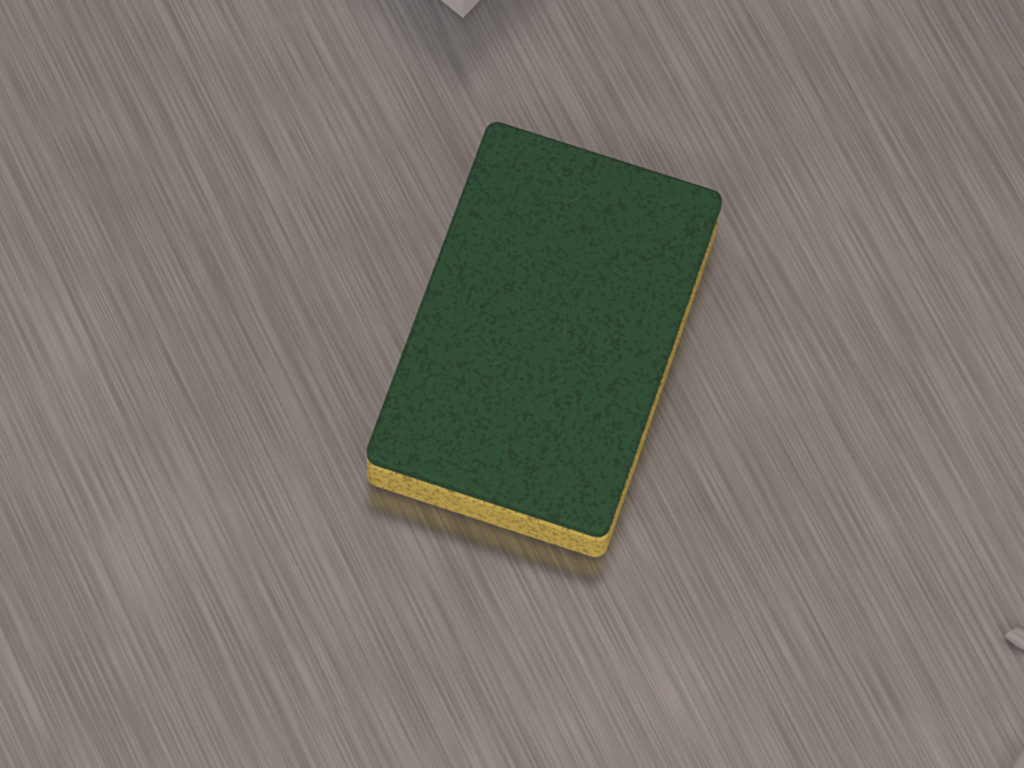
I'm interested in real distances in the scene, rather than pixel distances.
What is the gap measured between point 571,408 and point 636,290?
4.2 centimetres

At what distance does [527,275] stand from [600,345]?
31 millimetres

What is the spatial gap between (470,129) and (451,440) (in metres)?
0.114

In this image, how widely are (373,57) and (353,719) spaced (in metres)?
0.213

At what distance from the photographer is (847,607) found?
1.217m

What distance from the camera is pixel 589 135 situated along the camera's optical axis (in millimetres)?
1270

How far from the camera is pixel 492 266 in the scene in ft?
4.025

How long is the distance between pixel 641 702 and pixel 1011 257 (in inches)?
7.18

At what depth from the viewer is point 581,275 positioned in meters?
1.227

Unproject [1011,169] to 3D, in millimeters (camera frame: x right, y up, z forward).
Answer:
(153, 66, 1270)

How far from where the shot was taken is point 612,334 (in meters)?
1.220

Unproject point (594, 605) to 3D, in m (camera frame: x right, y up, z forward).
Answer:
(0.024, -0.065, 1.215)

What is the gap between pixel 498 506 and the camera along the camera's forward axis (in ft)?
3.961

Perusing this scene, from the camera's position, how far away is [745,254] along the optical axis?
125.7cm

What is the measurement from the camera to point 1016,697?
47.59 inches

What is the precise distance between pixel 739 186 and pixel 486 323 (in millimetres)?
99

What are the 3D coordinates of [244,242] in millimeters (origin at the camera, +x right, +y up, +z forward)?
(-81, 43, 1254)

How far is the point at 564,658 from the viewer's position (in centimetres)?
120.9
